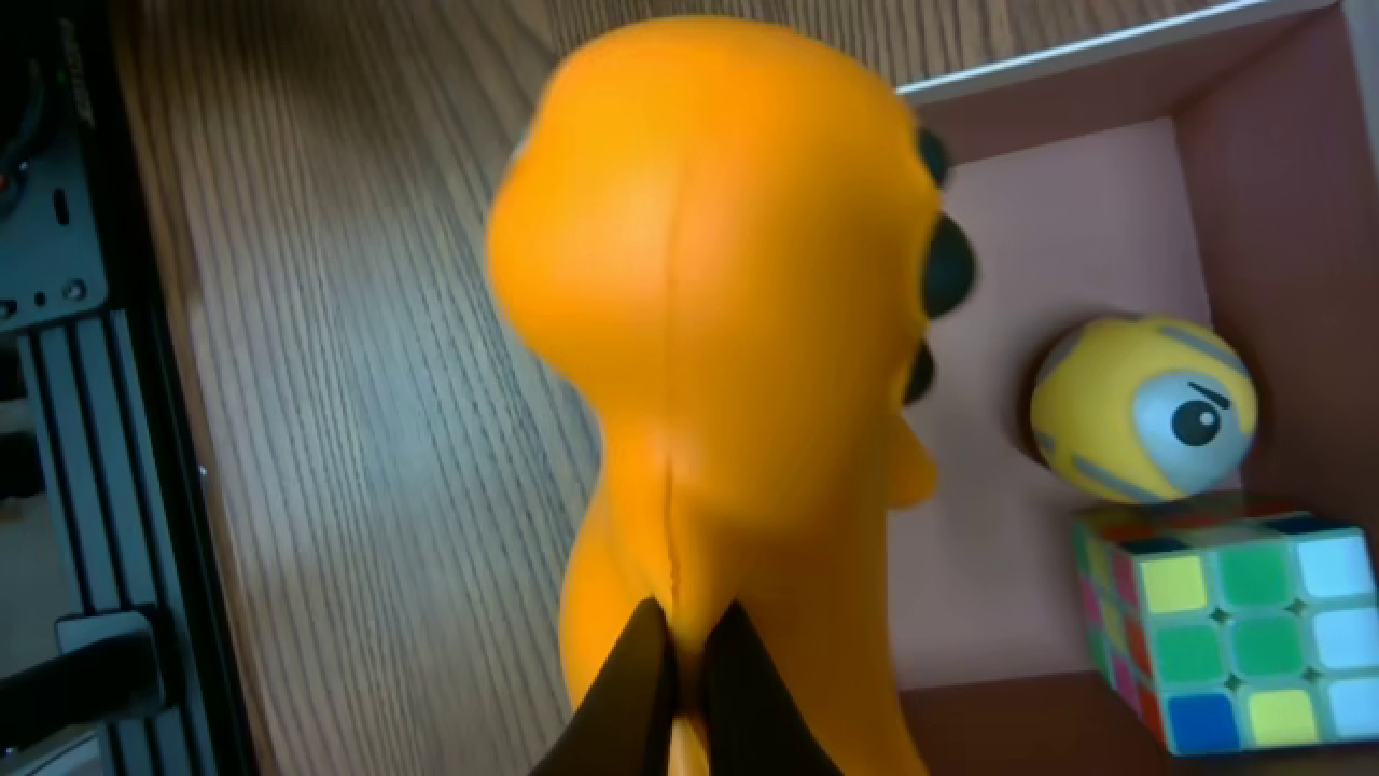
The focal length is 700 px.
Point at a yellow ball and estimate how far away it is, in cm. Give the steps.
Pixel: (1147, 402)
Edges: (1144, 317), (1144, 503)
Size in pixels = 503 - 317 = 186 px
Actual size ≈ 5.3 cm
Distance = focal length × actual size / size in pixels = 700 × 5.3 / 186 = 19.9 cm
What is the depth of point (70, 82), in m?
0.30
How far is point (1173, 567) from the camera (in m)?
0.19
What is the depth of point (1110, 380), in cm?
19.5
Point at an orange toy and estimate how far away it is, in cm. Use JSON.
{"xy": [720, 225], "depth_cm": 7.8}
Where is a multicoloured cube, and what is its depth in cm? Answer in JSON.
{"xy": [1229, 578], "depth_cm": 18.6}
